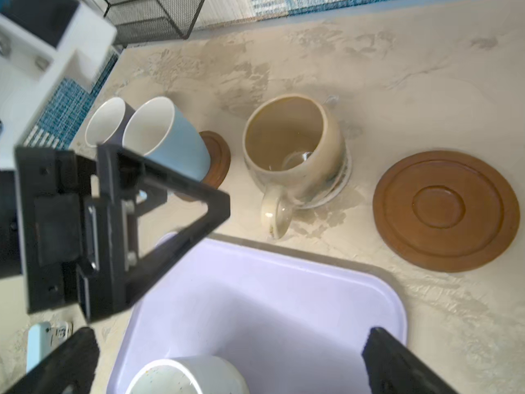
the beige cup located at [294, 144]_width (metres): 0.09
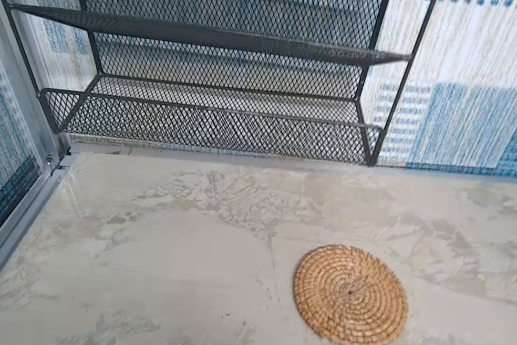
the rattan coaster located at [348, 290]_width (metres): 0.11
